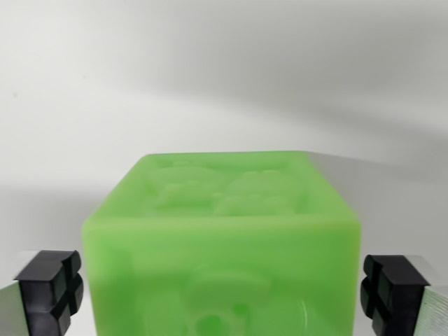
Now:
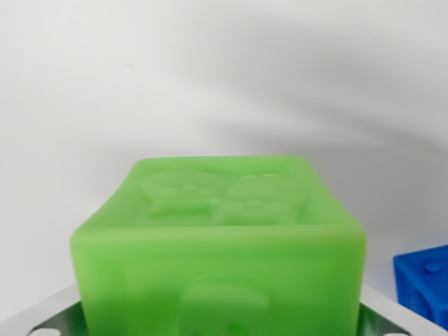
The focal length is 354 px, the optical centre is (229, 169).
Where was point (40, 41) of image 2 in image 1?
[85, 135]
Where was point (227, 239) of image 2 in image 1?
moved
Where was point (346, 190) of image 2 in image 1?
out of view
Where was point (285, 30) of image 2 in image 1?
out of view
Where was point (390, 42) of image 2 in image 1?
out of view
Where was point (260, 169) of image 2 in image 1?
moved
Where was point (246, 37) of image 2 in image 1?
[437, 85]
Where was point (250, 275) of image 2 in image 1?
moved
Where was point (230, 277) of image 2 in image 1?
moved
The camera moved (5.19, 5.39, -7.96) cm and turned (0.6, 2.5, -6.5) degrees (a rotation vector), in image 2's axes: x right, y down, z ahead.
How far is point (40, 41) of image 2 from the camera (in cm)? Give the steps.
Match in image 1: (85, 135)
Lens distortion: small
Without the rotation = (85, 135) rotated by (-0.6, -2.5, 6.5) degrees = (72, 121)
Shift in y = 121 - 41 = 80 px
Pixels from centre = 121 - 169 = -48 px
Depth = (focal length × move down - pixels from centre × move ahead) / shift = (354 × 5.39 - (-48) × (-7.96)) / 80 = (1908.06 - 382.08) / 80 = 1525.98 / 80 = 19.1 cm
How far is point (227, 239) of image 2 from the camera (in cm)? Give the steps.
Match in image 1: it moved, so can't triangulate
Depth ≈ 7.3 cm
